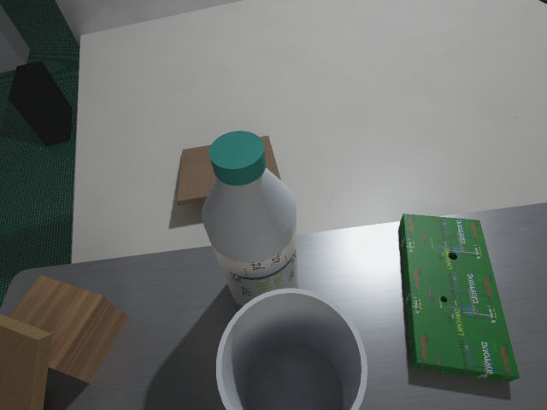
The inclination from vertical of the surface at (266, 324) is 0°.
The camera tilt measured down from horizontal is 52°.
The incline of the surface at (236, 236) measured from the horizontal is 62°.
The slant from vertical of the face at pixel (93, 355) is 0°.
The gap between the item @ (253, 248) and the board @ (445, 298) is 4 inches.
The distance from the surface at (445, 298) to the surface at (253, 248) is 7 inches.
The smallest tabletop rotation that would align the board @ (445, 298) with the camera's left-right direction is 81°.
